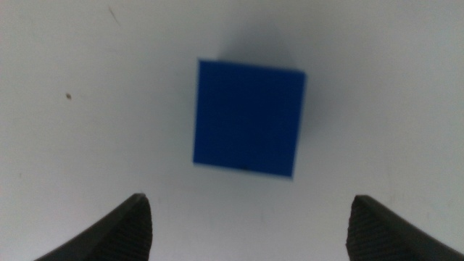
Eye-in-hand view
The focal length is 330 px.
My hand camera: how far up or down to the blue cube at pixel (249, 117) from my aim in inches? Answer: 1.0 inches up
In the direction the gripper is pointing, how far off is the blue cube at pixel (249, 117) in inches? Answer: 1.8 inches
